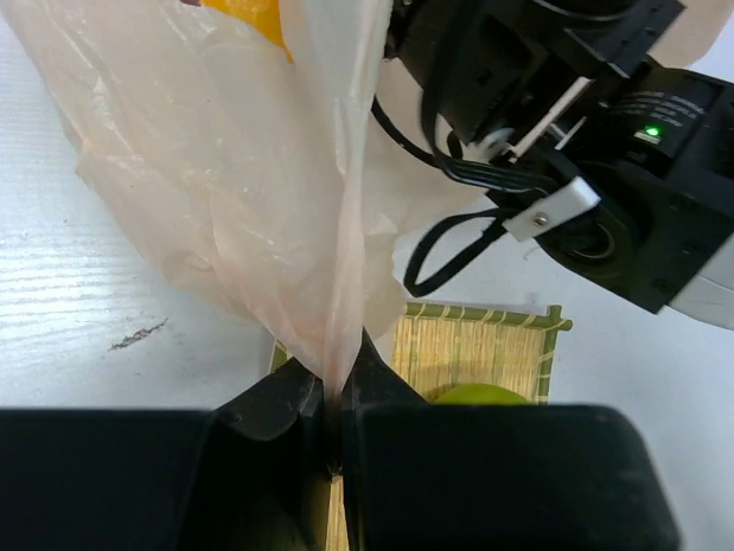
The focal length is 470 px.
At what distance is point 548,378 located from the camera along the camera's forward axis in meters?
0.336

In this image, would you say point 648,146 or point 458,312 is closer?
point 648,146

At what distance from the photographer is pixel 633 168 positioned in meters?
0.153

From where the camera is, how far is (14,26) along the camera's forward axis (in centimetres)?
21.8

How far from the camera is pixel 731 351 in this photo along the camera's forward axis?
0.475m

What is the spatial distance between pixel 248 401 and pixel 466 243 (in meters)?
0.270

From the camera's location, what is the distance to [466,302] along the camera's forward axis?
0.326 meters

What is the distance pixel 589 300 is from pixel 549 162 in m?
0.262

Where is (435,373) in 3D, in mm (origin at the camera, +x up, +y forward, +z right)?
(-64, 304, 45)

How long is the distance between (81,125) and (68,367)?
11.8 cm

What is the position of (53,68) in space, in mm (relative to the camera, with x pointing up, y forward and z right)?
(99, 217, -149)

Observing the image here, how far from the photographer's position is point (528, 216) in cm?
17.3

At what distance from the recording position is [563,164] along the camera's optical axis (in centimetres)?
16.1

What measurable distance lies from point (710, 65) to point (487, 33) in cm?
53.1

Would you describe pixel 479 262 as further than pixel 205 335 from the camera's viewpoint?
Yes

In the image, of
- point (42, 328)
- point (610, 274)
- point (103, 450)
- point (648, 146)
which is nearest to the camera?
point (103, 450)

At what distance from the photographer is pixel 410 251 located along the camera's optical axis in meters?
0.307

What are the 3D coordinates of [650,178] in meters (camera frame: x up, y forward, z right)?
(0.031, 0.149, 0.091)

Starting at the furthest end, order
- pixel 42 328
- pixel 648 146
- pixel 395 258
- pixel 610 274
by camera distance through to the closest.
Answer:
pixel 395 258 → pixel 42 328 → pixel 610 274 → pixel 648 146

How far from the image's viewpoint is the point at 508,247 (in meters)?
0.351

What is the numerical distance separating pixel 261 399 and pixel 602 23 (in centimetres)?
14.8

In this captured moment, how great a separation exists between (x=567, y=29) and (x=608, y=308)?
0.310 m
